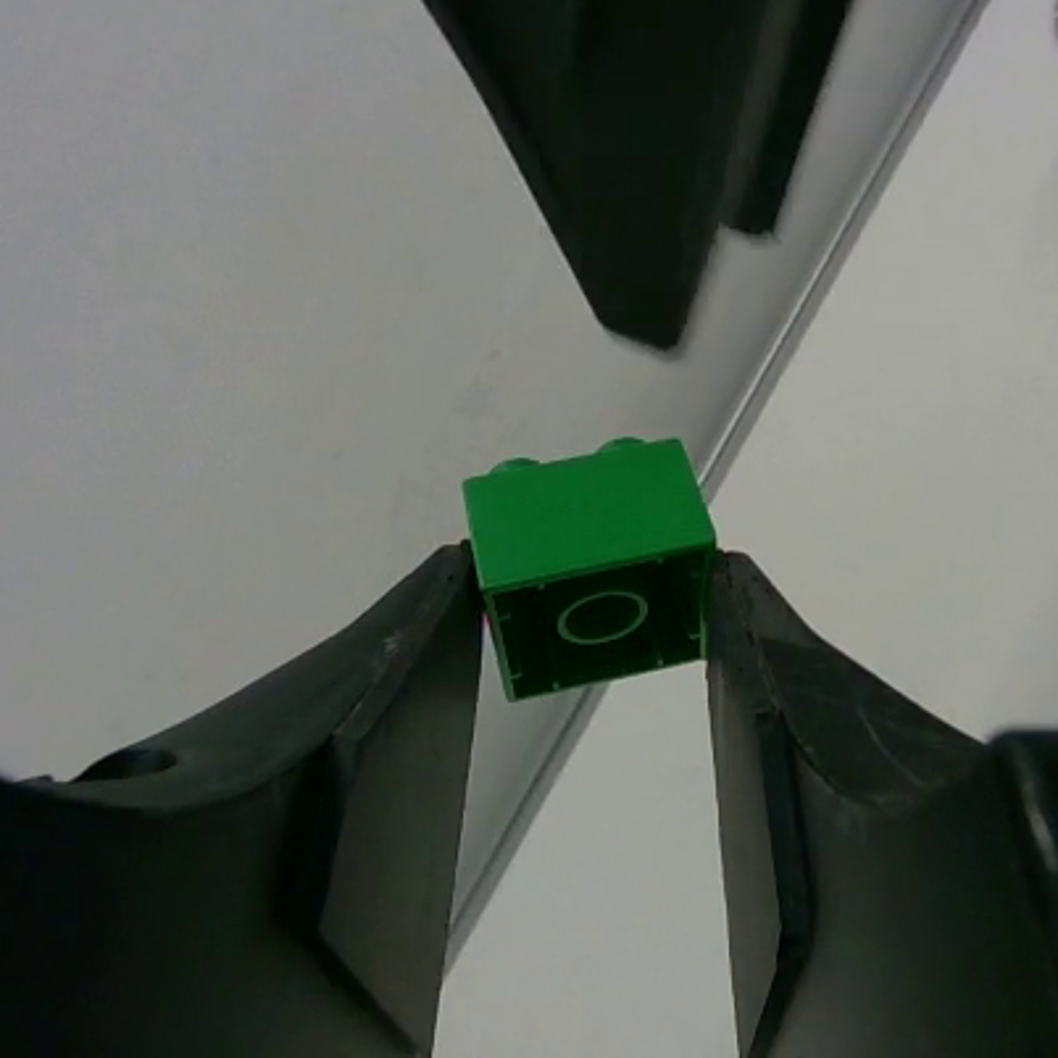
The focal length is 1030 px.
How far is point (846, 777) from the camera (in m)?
0.07
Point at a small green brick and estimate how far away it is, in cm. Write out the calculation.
Location: (598, 543)
Edges: (482, 588), (713, 536)
Apparent size = sqrt((713 - 482)**2 + (588 - 536)**2) = 237 px
Real size ~ 3.0 cm
Distance from the camera = focal length * real size / apparent size = 1030 * 3.0 / 237 = 13.0 cm
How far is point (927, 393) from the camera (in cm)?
48.7
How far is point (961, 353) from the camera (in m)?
0.48
